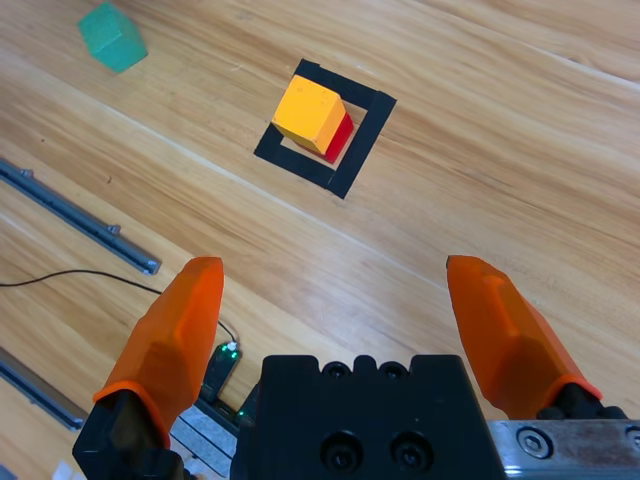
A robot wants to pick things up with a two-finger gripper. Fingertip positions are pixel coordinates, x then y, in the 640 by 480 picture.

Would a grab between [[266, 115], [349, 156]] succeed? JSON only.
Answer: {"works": true}

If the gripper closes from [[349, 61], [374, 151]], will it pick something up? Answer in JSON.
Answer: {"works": false, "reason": "slips"}

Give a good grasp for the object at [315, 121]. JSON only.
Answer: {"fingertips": [[311, 74], [318, 171]]}

